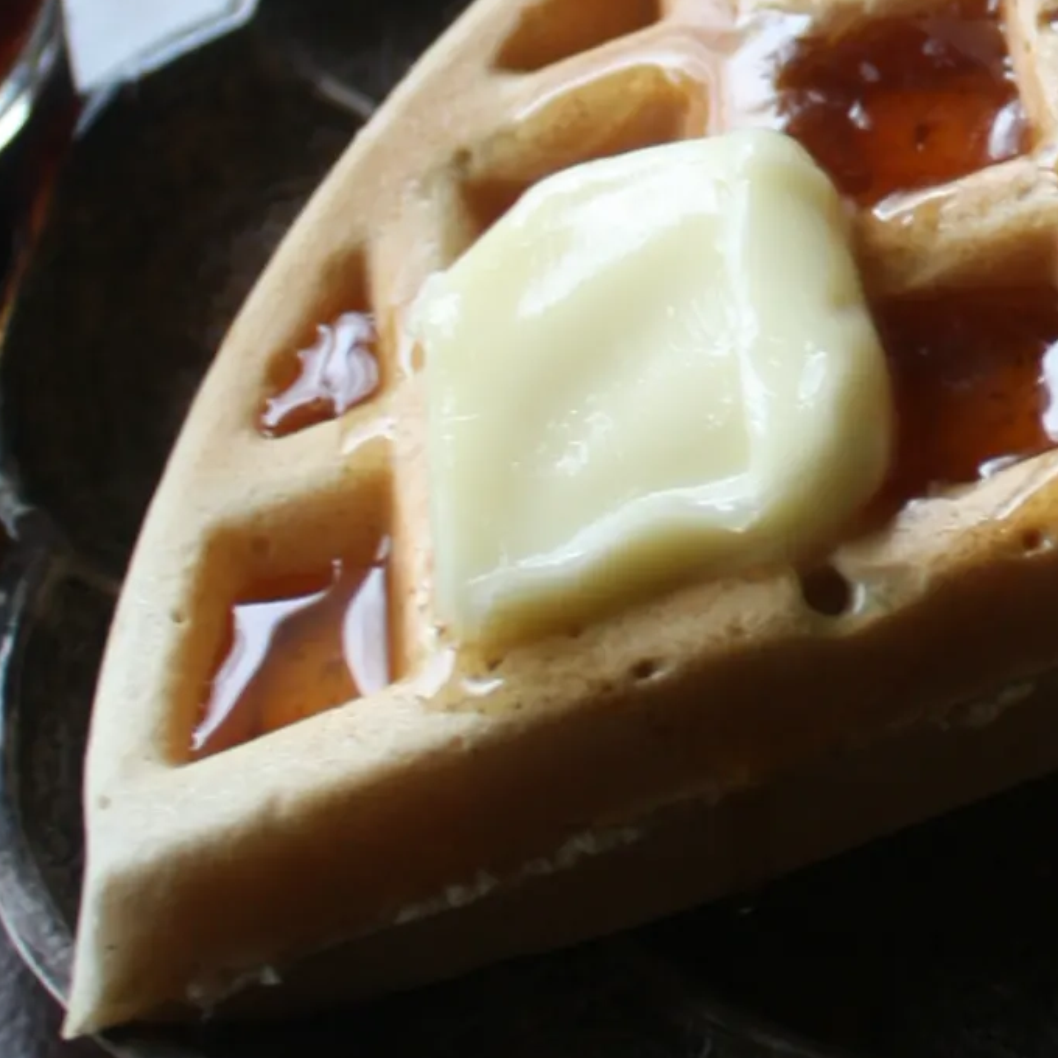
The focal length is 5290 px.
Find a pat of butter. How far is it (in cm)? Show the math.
Location: (648, 388)
Opposite edges: (434, 604), (834, 189)
Size in the image = √((834 - 434)² + (604 - 189)²) = 576 px
Real size ≈ 4.2 cm
Distance from the camera = focal length · real size / size in the image = 5290 · 4.2 / 576 = 38.6 cm
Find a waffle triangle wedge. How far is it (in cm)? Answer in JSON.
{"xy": [991, 316], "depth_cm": 40.3}
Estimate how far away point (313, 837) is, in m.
0.376
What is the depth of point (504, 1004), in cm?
38.8
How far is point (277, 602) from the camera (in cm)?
39.9
